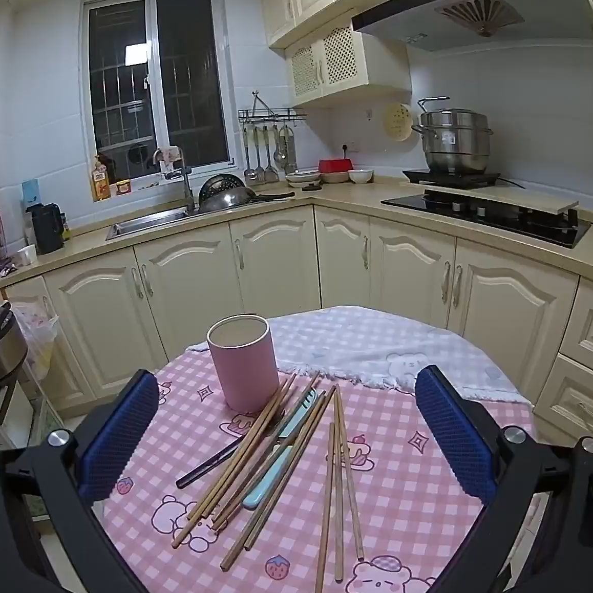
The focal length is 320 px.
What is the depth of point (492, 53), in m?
0.88
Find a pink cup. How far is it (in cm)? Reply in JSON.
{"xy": [238, 371], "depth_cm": 37.1}
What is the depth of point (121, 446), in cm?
7.6
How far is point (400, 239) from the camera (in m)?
1.07
